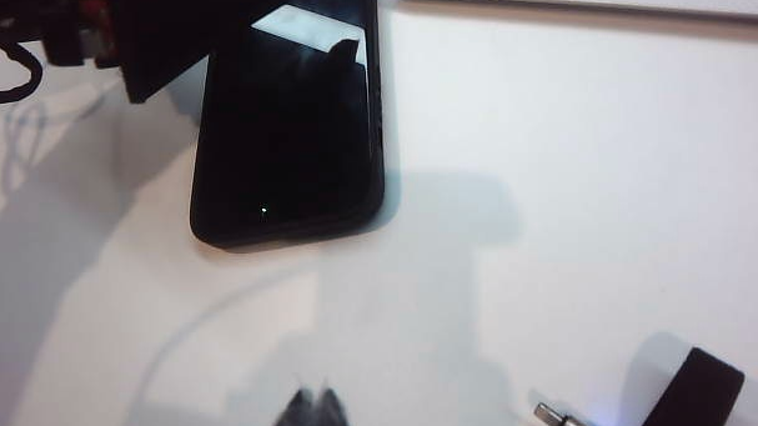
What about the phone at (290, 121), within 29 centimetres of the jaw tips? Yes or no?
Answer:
Yes
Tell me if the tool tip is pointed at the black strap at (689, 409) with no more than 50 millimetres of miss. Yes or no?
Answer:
No
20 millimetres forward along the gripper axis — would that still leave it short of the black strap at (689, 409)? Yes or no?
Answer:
Yes
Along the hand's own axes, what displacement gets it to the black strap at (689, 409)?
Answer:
Right by 8.8 centimetres / down by 4.0 centimetres / forward by 3.0 centimetres
